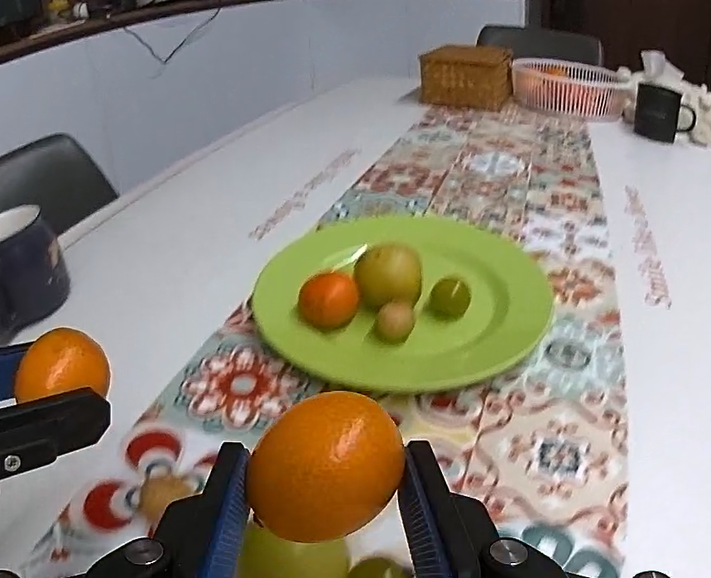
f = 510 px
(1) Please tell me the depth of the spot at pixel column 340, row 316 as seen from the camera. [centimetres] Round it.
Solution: 34 centimetres
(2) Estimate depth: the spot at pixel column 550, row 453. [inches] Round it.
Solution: 10 inches
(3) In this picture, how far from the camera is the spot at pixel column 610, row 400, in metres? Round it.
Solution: 0.29 metres
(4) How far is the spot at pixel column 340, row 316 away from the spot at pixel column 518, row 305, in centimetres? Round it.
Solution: 13 centimetres
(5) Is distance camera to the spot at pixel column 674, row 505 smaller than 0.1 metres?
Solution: no
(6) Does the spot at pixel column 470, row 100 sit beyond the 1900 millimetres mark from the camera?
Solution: no
